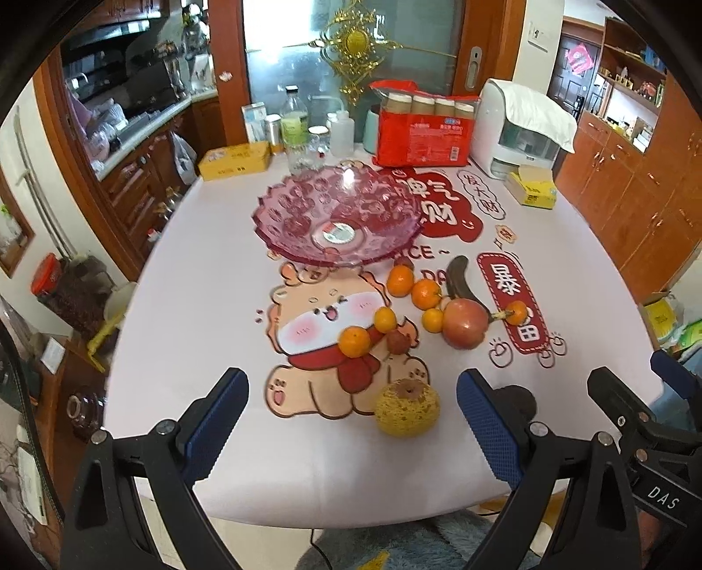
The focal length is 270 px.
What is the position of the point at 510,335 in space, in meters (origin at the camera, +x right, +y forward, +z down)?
(0.251, 0.363, 0.059)

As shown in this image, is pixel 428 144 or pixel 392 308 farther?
pixel 428 144

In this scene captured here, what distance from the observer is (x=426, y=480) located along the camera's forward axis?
25.1 cm

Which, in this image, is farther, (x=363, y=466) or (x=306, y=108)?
(x=306, y=108)

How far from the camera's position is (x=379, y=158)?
0.61 meters

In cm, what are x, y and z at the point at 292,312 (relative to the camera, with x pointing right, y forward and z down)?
(-8.0, 37.7, 2.1)

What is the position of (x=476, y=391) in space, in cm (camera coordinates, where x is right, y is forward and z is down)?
(5.0, 9.4, 3.7)

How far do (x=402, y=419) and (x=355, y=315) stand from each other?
169 mm

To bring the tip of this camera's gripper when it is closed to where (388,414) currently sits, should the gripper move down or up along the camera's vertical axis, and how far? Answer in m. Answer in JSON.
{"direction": "down", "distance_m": 0.084}

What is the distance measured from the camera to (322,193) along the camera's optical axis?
497 millimetres

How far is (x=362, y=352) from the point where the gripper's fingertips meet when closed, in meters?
0.20

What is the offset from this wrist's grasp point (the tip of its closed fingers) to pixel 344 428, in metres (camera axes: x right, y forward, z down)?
(-0.006, 0.159, 0.117)

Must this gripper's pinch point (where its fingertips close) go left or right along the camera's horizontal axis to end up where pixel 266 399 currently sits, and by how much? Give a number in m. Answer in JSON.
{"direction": "left", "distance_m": 0.101}

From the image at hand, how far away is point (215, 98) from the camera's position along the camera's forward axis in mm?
1438

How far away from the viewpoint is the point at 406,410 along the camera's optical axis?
249 mm

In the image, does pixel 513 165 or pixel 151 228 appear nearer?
pixel 513 165

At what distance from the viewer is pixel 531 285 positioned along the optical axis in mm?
423

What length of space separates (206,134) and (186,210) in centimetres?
176.1

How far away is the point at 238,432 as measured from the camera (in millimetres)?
277

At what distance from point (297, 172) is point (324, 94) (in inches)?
11.57

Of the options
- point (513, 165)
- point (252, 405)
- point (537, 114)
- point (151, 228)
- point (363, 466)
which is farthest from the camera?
point (151, 228)

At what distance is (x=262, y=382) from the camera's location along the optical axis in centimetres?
31.7

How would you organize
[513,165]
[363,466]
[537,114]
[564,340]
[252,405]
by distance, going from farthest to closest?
[513,165]
[537,114]
[564,340]
[252,405]
[363,466]

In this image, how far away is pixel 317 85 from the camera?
0.59m

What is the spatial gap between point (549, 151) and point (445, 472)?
84.8cm

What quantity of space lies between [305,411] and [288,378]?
0.158 ft

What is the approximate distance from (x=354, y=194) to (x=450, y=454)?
1.530 feet
